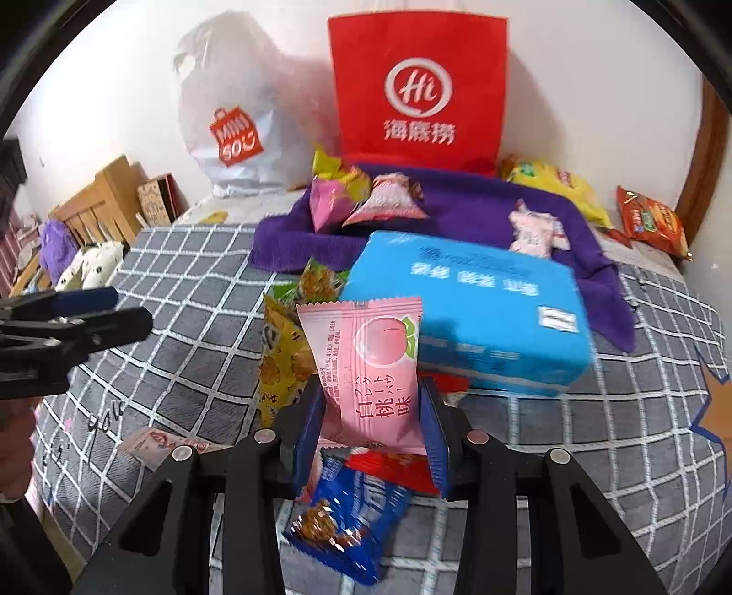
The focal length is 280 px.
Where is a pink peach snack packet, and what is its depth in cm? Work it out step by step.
Location: (366, 360)
Endpoints: (360, 301), (362, 445)
Size in the image = √((362 − 360)² + (445 − 301)²) = 144 px
Actual size ≈ 6.1 cm
Distance from the camera = focal length × actual size ÷ size in the image = 280 × 6.1 ÷ 144 = 11.9 cm
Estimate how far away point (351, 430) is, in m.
0.106
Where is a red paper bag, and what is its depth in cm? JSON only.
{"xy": [416, 86], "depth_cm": 27.1}
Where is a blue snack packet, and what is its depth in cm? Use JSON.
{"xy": [351, 516], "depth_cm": 11.2}
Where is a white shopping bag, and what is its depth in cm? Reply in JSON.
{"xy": [228, 115], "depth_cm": 29.9}
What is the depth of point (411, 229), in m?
0.279
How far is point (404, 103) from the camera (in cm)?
29.3
